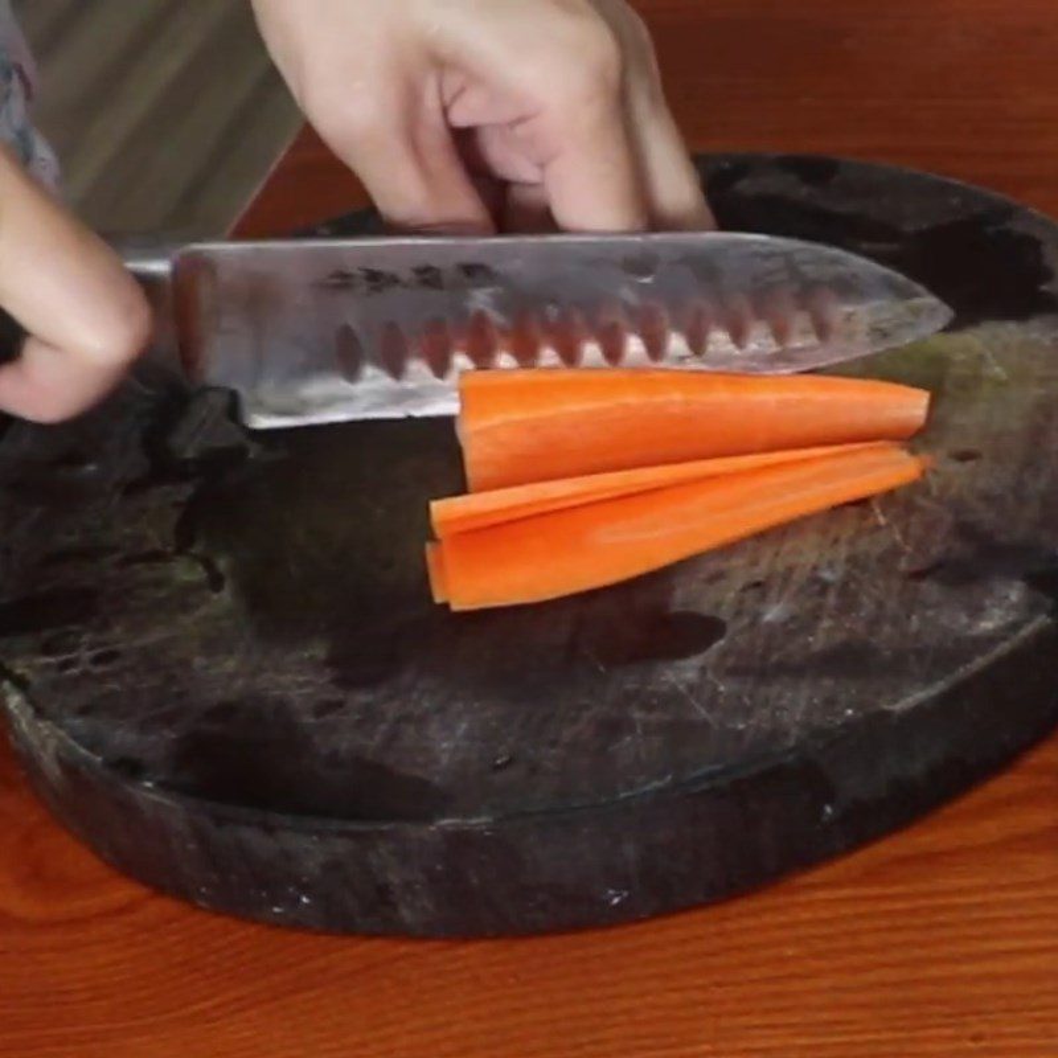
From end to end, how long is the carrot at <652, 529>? 11cm
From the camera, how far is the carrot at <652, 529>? 67cm
